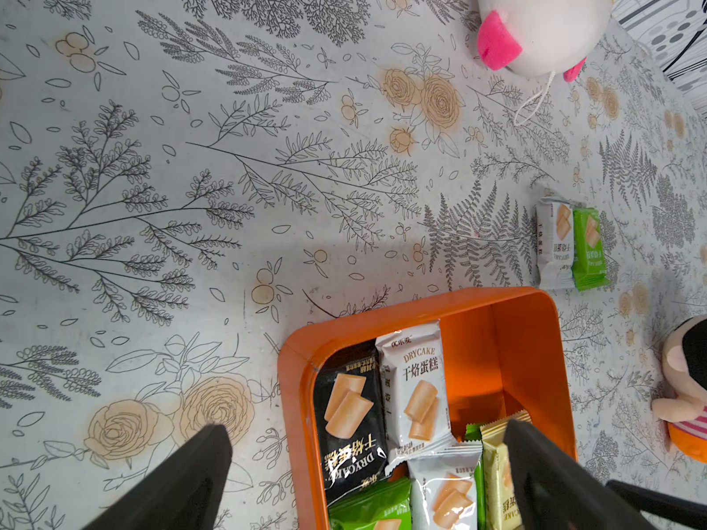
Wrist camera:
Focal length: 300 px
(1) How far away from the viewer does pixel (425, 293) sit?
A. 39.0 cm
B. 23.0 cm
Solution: B.
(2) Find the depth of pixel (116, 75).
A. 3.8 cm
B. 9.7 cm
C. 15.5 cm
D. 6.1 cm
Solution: C.
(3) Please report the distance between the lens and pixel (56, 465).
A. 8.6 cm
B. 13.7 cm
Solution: B.
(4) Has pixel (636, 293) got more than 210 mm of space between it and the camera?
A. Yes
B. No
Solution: A.
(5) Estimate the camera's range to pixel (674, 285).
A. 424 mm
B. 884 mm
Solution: A.
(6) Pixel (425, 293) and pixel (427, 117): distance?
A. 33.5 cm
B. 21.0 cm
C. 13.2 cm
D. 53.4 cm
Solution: C.
